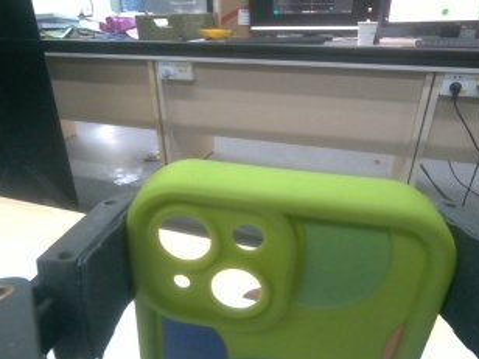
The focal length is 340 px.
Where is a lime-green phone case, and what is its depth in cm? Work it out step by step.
Position in the image: (330, 244)
Edges: (132, 266), (453, 266)
Apparent size = 453 - 132 = 321 px
Actual size ≈ 7.6 cm
Depth = focal length * actual size / apparent size = 340 * 7.6 / 321 = 8.0 cm
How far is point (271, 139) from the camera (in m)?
1.604
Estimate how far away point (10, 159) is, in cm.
137.5
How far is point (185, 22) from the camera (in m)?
1.562
